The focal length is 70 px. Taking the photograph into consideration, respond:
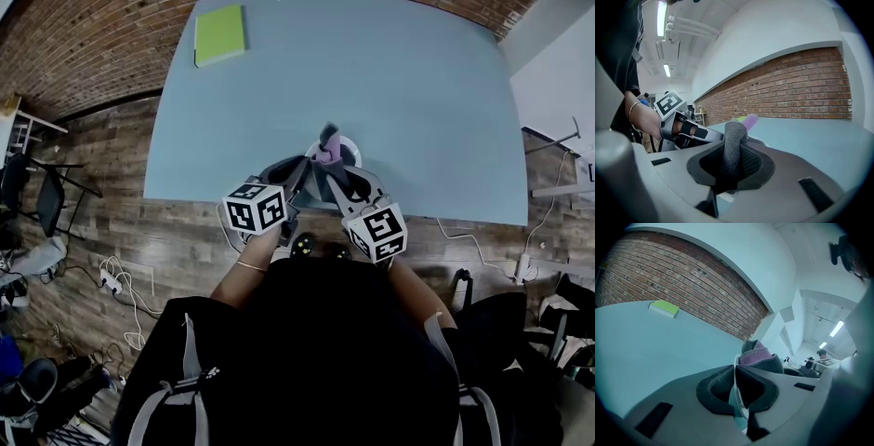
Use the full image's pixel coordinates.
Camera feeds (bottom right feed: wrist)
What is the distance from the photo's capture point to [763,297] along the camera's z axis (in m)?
0.80

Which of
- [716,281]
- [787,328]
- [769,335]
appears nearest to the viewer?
[716,281]

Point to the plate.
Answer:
[735, 385]

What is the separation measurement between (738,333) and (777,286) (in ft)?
3.19

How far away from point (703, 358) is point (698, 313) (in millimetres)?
587

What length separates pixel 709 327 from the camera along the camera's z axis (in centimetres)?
62.3

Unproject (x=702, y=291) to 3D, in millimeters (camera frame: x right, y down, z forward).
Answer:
(-331, -418, 583)

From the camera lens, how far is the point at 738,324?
92.0 cm

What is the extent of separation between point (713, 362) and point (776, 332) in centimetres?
122.3

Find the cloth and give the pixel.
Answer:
[758, 358]

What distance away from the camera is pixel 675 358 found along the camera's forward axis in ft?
0.46

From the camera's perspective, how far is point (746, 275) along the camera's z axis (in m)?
0.58

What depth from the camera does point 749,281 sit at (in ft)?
2.10

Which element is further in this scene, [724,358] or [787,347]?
[787,347]

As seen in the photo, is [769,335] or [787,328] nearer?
[769,335]

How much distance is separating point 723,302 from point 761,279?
549 millimetres

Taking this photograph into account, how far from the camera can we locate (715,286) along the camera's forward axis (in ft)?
2.01

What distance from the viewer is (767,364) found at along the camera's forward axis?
0.10 m

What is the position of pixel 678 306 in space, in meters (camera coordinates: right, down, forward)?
(-0.576, -0.265, 0.527)
